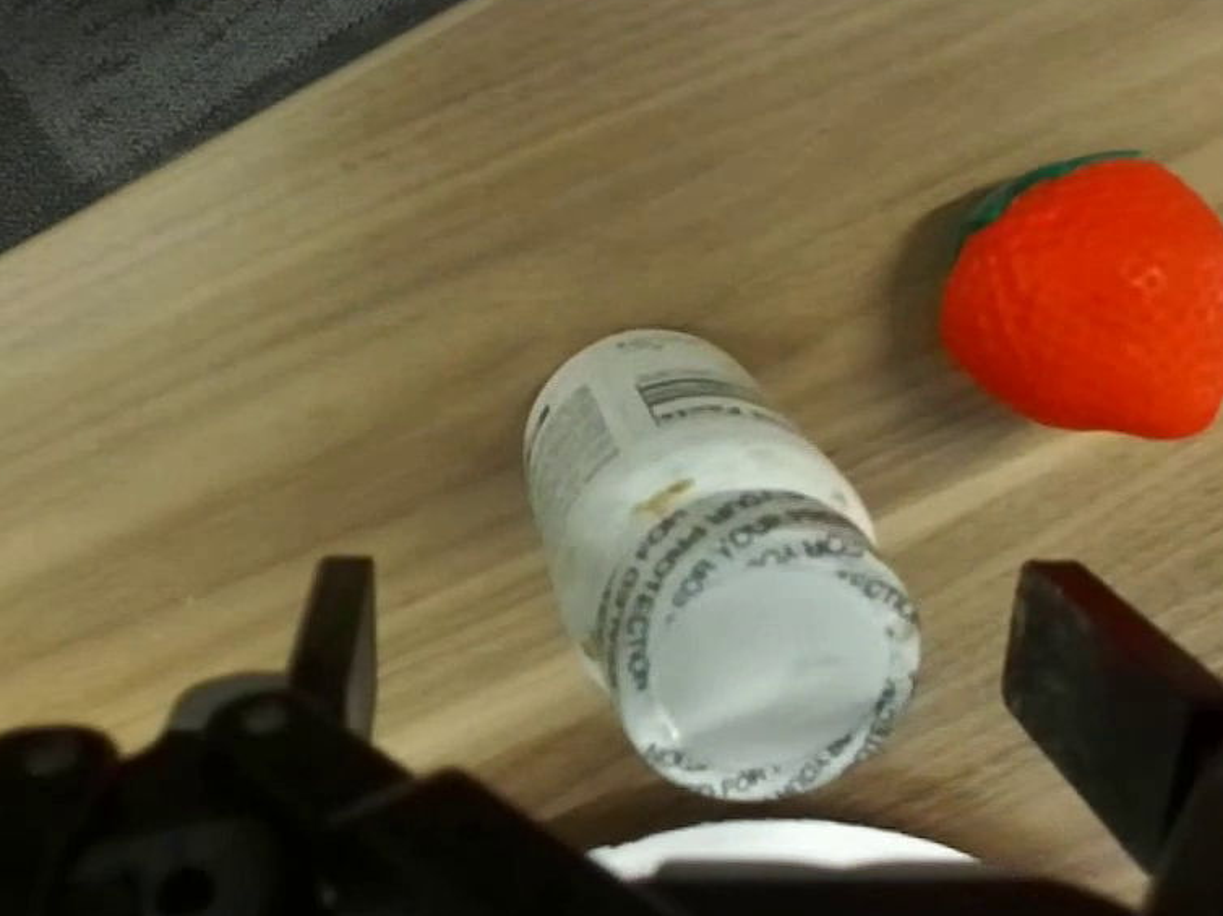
Question: How wide must the gripper open to fit around the white bottle near (737, 610)? Reply in plain English.
Answer: 0.043 m or so.

Question: farther from camera: the white bottle near (737, 610) or the strawberry near (1097, 305)? Reply in plain English.
Answer: The strawberry sits farther back.

